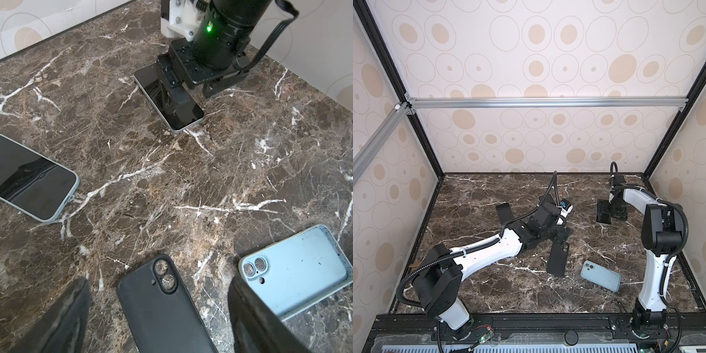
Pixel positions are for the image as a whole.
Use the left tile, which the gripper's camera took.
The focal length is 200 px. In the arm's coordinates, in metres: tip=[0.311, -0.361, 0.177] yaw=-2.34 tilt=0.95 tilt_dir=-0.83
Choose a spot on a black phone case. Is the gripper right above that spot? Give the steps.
Black phone case: pixel (159, 315)
Spot straight below the gripper: (146, 288)
Gap right in the picture ≈ 0.016 m
Gap up in the picture ≈ -0.026 m
Picture right, in the arm's axes = (cos(yaw), sin(yaw)) = (cos(-2.34), sin(-2.34)) = (-0.696, -0.718)
Picture up, in the arm's axes = (-sin(yaw), cos(yaw)) = (0.718, -0.696)
Move = gap right × picture right + gap up × picture up = 0.016 × (-0.696, -0.718) + (-0.026) × (0.718, -0.696) = (-0.030, 0.007) m
New position = tip + move = (0.311, -0.361) + (-0.030, 0.007) = (0.281, -0.354) m
Length of the move = √((-0.030)² + 0.007²) = 0.031 m
Lined up (within 0.02 m)? 0.031 ≥ 0.02, so no
